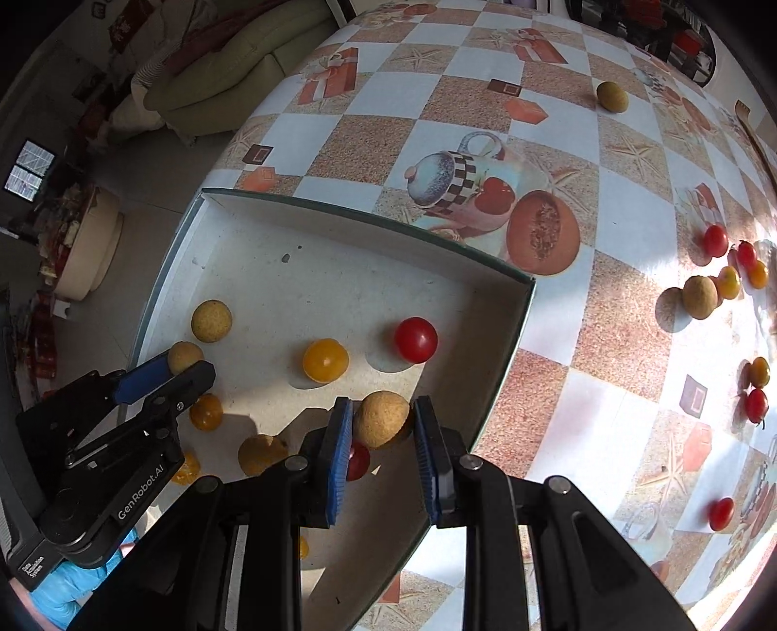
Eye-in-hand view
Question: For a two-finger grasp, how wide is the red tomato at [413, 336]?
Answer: 2cm

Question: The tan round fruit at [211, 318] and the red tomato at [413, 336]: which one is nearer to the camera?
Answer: The red tomato

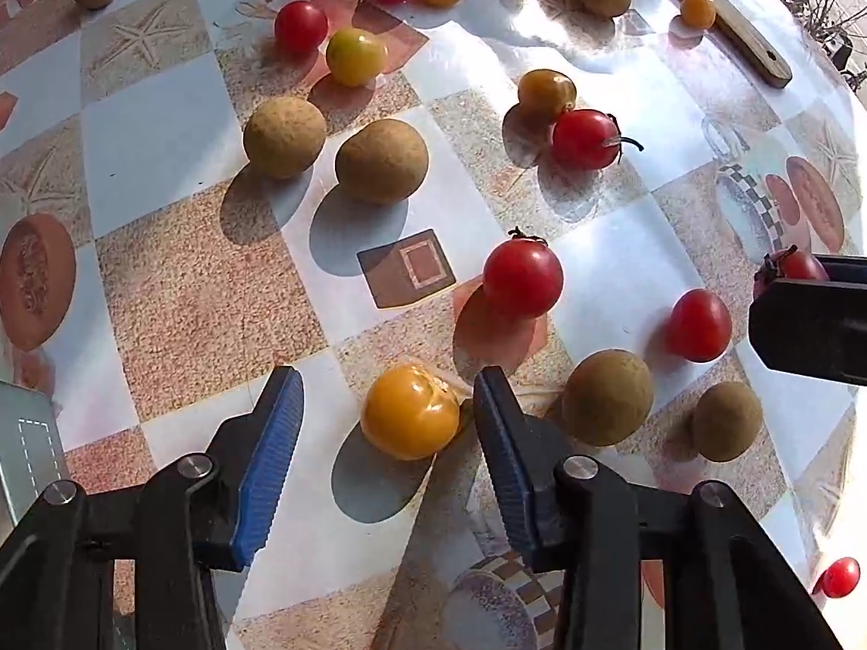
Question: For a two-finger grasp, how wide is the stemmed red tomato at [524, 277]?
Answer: 2cm

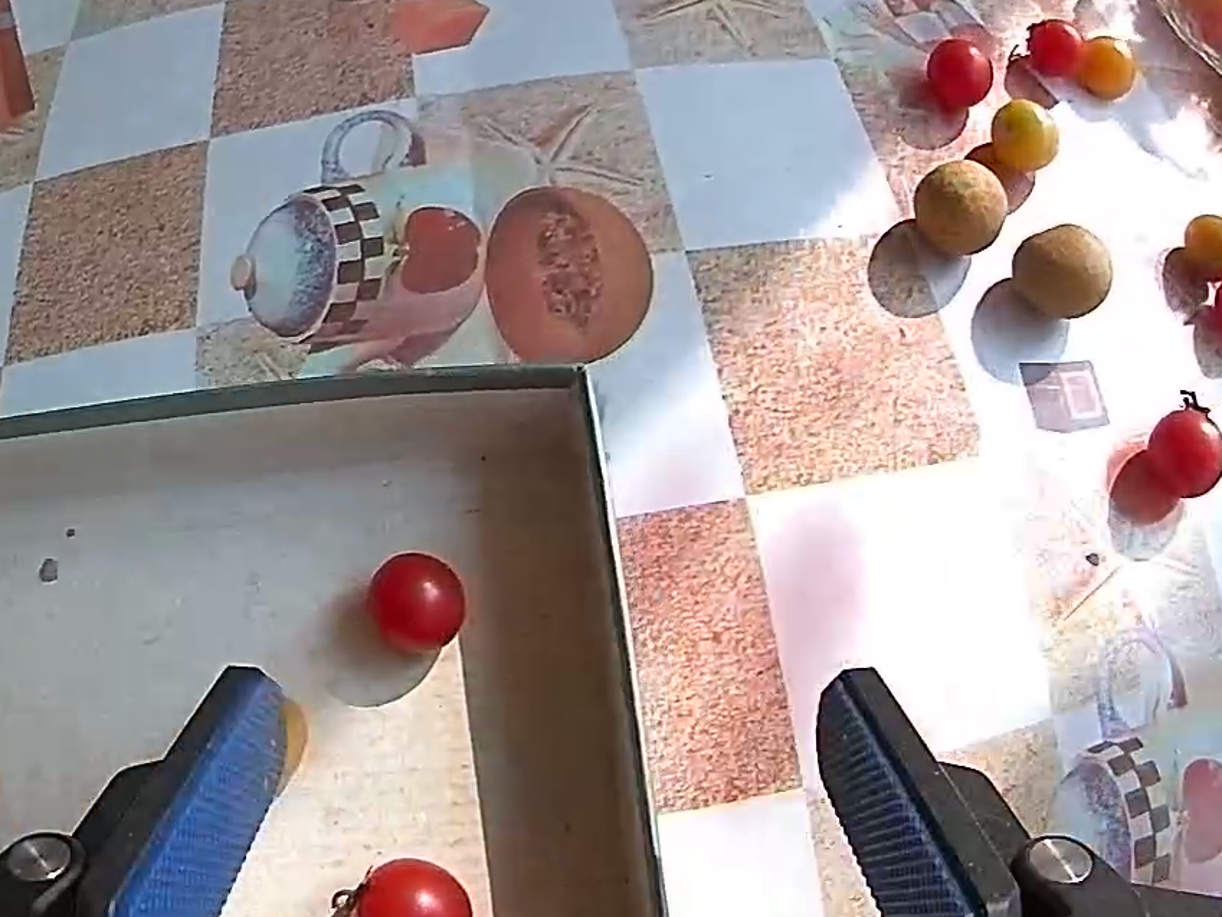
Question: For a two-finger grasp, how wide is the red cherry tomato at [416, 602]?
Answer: 2cm

